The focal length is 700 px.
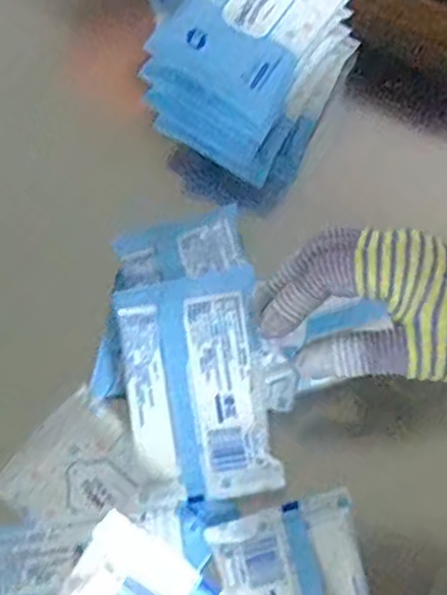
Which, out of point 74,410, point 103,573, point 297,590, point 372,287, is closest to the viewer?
point 103,573

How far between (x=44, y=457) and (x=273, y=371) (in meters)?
0.150

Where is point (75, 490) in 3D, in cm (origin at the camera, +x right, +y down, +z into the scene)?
(-8.7, 11.5, 41.9)

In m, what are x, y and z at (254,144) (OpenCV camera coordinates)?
(0.021, -0.101, 0.468)

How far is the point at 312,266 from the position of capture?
13.46 inches

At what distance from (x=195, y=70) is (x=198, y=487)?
257 mm

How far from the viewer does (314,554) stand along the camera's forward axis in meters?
0.391

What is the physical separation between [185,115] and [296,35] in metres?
0.089

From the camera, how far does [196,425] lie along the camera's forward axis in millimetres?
410

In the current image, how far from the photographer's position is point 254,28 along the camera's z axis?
0.451m

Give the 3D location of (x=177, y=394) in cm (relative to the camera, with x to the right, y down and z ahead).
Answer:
(-2.6, 5.7, 41.2)

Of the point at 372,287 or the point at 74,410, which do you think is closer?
the point at 372,287

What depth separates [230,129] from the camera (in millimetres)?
466

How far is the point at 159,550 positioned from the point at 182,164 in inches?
13.15

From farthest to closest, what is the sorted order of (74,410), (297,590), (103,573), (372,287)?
(74,410), (297,590), (372,287), (103,573)

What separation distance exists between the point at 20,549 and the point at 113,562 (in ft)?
0.548

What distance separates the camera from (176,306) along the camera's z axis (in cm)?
41.9

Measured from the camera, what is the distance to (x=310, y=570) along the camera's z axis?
38.8 centimetres

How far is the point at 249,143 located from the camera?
18.46 inches

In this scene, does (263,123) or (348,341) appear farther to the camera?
(263,123)

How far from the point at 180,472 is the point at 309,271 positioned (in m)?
0.149

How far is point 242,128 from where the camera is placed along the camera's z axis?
0.463m

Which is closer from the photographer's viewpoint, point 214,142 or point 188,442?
point 188,442
